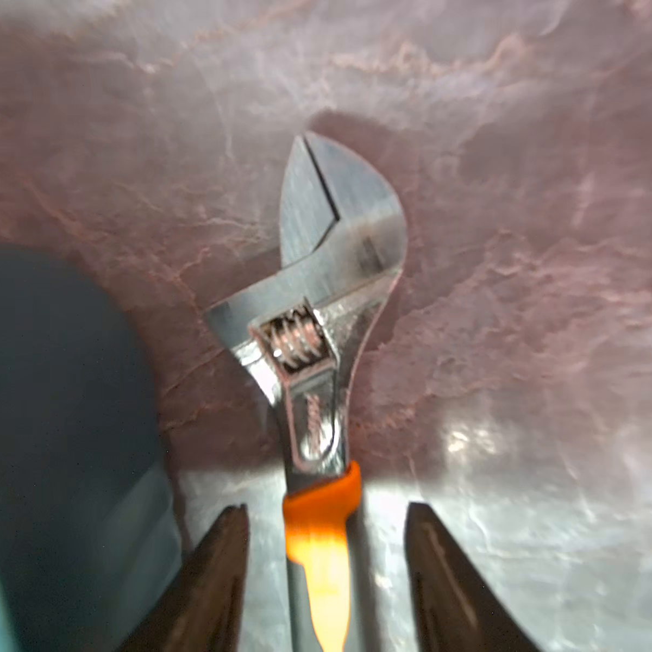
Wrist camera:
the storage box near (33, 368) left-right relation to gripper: left
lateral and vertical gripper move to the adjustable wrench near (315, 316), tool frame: left: 2 millimetres / up: 47 millimetres
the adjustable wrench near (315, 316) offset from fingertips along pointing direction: 22 millimetres
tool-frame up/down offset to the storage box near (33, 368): up: 51 millimetres
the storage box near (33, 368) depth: 67 millimetres
